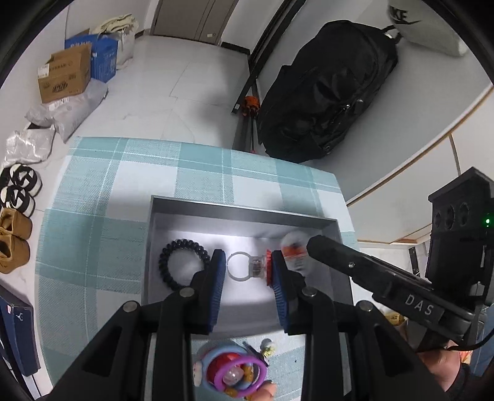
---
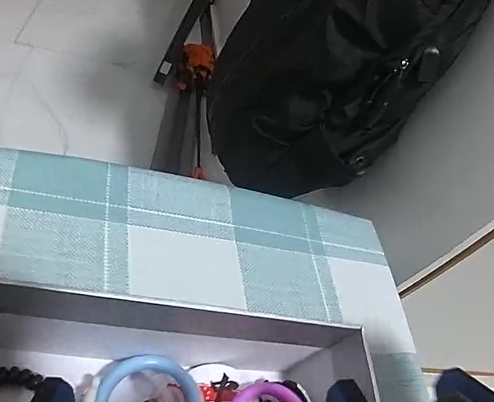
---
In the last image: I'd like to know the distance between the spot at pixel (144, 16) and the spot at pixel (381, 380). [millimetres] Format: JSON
{"value_mm": 1341}

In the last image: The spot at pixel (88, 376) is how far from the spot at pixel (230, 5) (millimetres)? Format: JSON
{"value_mm": 1196}

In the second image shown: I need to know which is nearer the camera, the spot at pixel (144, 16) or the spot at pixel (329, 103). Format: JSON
{"value": "spot at pixel (329, 103)"}

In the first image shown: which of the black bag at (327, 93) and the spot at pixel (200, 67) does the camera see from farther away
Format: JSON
{"value": "spot at pixel (200, 67)"}

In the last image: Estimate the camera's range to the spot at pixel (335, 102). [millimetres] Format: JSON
{"value_mm": 419}

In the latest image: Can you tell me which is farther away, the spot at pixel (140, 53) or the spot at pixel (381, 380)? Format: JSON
{"value": "spot at pixel (140, 53)"}

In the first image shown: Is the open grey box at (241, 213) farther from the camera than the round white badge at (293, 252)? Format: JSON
{"value": false}

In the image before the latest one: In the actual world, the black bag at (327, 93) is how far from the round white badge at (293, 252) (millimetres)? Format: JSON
{"value_mm": 325}

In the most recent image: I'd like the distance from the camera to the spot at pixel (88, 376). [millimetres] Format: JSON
{"value_mm": 170}

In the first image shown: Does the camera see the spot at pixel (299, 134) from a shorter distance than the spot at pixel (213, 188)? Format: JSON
{"value": false}

